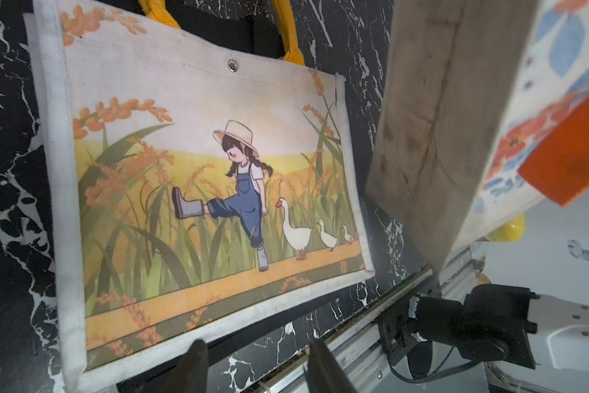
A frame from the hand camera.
Input: Is the yellow handle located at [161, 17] neither left of the centre nor in the exact middle of the photo?
A. no B. yes
Output: A.
Input: After a pan to centre the yellow handle that goes twice as far as needed, on which side of centre does the yellow handle end up, right or left?
A. right B. left
Output: A.
